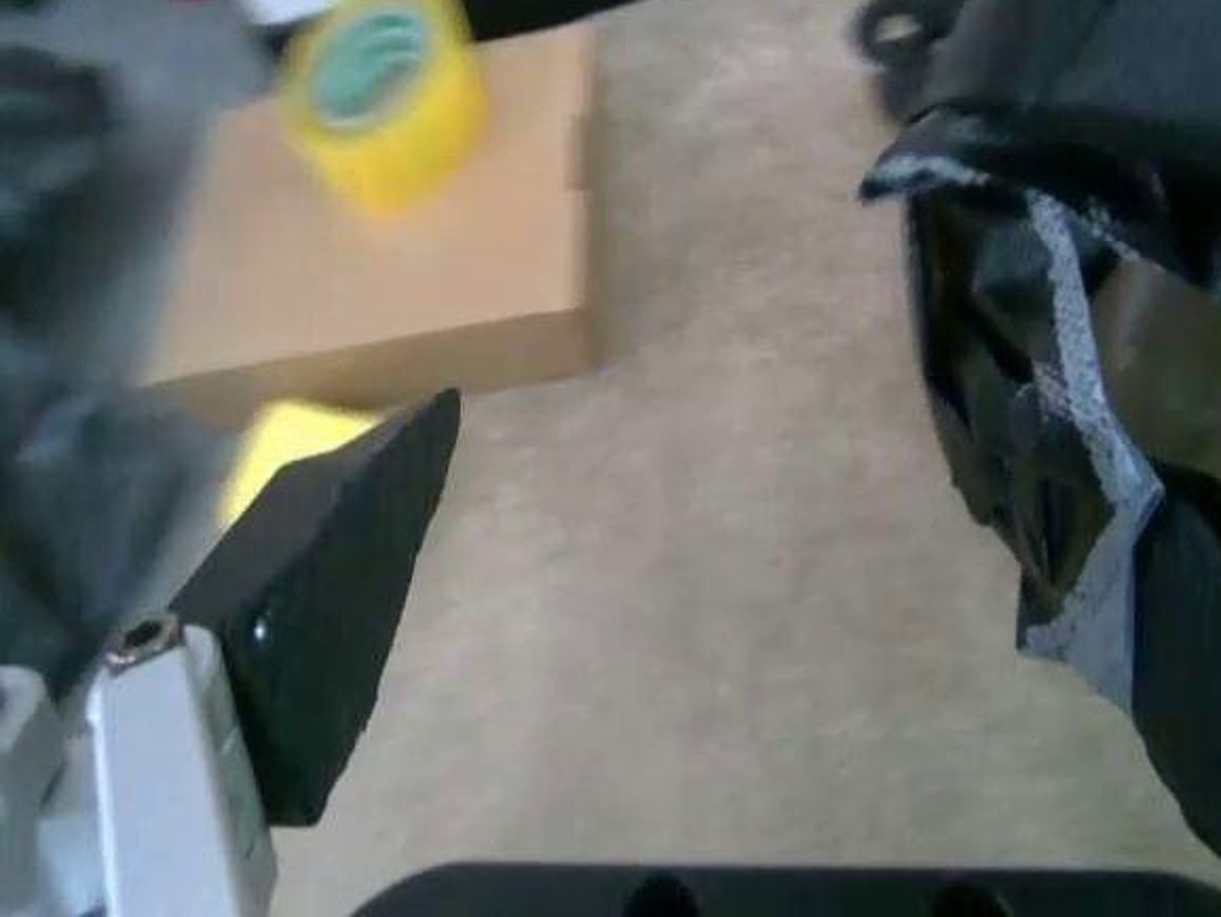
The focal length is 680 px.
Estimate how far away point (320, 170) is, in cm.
46.8
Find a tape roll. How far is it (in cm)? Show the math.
Location: (368, 70)
Edge pixels: (328, 15), (454, 165)
Size in the image = sqrt((454 - 328)^2 + (165 - 15)^2) = 196 px
Actual size: about 12.7 cm
Distance = focal length * actual size / size in the image = 680 * 12.7 / 196 = 44.1 cm
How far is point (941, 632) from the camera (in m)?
0.350
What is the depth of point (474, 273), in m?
0.417
